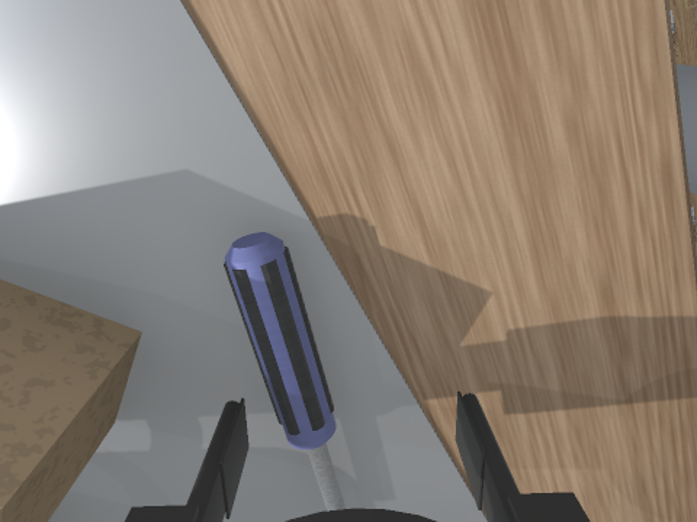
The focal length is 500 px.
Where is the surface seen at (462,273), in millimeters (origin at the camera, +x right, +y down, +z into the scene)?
(35, 4, 154)

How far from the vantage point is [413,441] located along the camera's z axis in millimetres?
182

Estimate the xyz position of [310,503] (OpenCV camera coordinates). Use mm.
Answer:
(-15, 96, 198)

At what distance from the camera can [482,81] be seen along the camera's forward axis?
0.430 feet

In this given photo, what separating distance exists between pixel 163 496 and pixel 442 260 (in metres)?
0.147

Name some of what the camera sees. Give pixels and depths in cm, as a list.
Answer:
- screwdriver (285, 350): 14.8 cm

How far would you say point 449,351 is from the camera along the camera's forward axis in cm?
16.7

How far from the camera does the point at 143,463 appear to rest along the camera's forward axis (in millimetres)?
194

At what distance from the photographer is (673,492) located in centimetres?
18.7

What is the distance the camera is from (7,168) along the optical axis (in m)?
0.148

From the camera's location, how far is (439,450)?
0.183 meters

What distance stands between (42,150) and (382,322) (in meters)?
0.112

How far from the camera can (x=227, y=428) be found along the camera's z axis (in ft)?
0.484

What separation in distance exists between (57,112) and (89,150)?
0.012 m
